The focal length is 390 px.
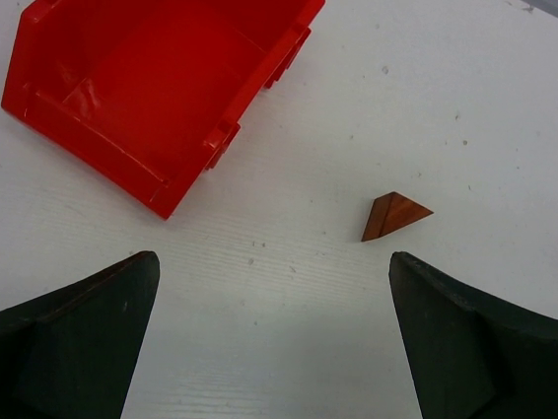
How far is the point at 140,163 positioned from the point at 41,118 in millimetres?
63

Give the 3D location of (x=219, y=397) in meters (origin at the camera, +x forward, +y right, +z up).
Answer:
(0.265, -0.041, -0.131)

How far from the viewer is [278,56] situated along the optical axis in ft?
0.799

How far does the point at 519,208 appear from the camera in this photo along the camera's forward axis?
1.268 ft

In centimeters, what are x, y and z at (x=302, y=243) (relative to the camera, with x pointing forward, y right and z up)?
(30.6, 1.9, -2.7)

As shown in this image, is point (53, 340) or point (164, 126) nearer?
point (53, 340)

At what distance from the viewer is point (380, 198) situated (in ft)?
1.065

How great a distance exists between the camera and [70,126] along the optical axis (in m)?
0.235

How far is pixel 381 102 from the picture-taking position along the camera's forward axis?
35.7 cm

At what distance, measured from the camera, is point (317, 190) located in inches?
12.57

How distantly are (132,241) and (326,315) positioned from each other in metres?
0.156

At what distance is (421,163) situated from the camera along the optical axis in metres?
0.359

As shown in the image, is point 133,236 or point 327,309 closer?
point 133,236

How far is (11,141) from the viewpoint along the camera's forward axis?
25.8cm

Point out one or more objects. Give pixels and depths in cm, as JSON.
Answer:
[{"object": "red plastic bin", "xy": [158, 75], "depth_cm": 29.4}, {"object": "reddish-brown wedge", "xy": [393, 216], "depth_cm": 30.4}]

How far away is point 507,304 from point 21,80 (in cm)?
25.8

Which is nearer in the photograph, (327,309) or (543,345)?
(543,345)
